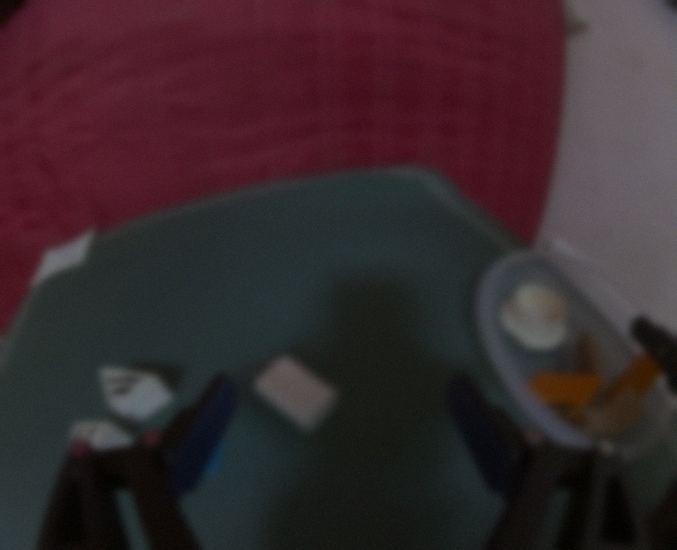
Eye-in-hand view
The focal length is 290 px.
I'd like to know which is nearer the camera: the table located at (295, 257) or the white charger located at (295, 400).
The white charger is nearer the lens.

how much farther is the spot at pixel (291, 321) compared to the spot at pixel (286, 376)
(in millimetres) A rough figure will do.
Depth difference is 66 mm.

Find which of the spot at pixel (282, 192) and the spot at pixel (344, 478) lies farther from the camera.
The farther one is the spot at pixel (282, 192).

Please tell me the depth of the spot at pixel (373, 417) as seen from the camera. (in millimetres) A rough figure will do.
167 mm.

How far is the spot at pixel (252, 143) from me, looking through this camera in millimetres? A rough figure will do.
The depth is 445 mm.

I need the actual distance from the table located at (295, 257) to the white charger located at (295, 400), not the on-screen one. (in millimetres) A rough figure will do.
Just about 173 mm.

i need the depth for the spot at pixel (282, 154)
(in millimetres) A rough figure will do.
I'd say 471 mm.

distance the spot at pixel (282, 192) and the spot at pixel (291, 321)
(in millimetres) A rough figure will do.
About 275 mm apart.

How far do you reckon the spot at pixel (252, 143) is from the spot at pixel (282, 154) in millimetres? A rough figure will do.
57 mm or so.

